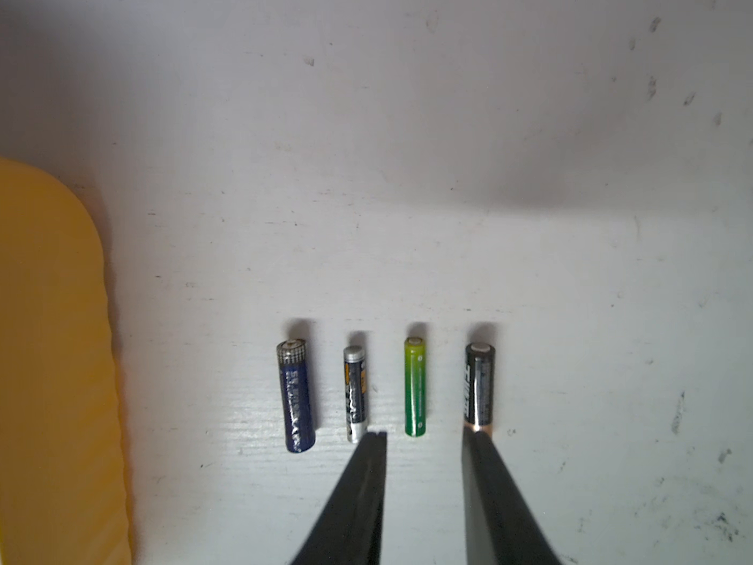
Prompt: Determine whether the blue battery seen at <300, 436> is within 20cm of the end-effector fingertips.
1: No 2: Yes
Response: 2

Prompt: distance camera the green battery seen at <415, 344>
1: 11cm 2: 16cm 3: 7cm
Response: 2

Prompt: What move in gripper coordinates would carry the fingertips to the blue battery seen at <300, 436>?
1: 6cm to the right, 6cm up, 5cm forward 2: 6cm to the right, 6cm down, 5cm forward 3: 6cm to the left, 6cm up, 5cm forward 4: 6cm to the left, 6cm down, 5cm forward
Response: 4

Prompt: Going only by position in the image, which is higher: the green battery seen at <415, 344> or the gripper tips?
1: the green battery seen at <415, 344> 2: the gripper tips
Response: 1

